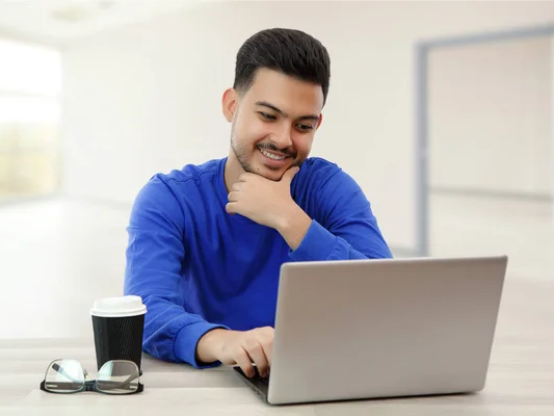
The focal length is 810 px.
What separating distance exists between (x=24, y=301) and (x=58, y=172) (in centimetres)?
881

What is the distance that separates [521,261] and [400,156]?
4.38ft

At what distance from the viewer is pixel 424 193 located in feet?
22.5

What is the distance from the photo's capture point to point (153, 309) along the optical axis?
1.41 m

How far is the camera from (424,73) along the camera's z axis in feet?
22.1

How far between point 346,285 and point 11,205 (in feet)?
37.0

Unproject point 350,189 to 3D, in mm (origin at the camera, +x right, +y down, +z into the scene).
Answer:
(155, -38, 1709)

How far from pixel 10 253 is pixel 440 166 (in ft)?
29.0

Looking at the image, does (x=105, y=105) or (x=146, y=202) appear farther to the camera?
(x=105, y=105)

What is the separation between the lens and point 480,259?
104 cm

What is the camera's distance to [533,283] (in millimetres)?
5571

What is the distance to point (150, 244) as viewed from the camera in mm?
1515

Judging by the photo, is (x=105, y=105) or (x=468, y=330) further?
(x=105, y=105)

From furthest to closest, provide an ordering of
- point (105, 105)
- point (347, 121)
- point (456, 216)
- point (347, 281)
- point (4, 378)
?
point (105, 105)
point (456, 216)
point (347, 121)
point (4, 378)
point (347, 281)

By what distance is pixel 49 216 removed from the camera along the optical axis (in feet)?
33.0

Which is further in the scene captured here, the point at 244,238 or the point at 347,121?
the point at 347,121

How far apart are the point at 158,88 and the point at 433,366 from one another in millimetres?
9927

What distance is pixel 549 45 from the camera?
12240 mm

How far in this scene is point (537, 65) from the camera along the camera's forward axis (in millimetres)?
12262

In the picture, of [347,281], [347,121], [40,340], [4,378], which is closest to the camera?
[347,281]

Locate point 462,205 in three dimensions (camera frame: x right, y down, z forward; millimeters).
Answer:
(2609, -37, 11456)

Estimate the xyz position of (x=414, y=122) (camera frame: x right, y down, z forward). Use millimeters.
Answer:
(1155, -722, 6836)

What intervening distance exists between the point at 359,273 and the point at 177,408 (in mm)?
302
